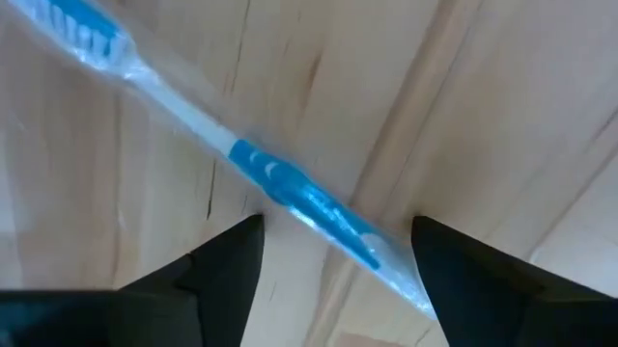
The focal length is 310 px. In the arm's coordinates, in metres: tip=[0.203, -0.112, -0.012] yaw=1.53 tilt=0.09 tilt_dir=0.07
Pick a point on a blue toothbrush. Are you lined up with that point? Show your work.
Blue toothbrush: pixel (281, 186)
Going straight down, the gripper lands at: (339, 227)
Error right in the image ≈ -0.020 m
Error up in the image ≈ 0.016 m
Image right, in the arm's axes = (cos(yaw), sin(yaw)) = (cos(1.53), sin(1.53)) = (0.041, 0.999)
Image up, in the arm's axes = (-sin(yaw), cos(yaw)) = (-0.999, 0.041)
Move = error right × image right + error up × image up = -0.020 × (0.041, 0.999) + 0.016 × (-0.999, 0.041) = (-0.017, -0.019) m
Goal = tip + move = (0.203, -0.112) + (-0.017, -0.019) = (0.186, -0.131) m
Length of the move = √((-0.017)² + (-0.019)²) = 0.025 m
Lined up (within 0.02 m)? 0.025 ≥ 0.02, so no
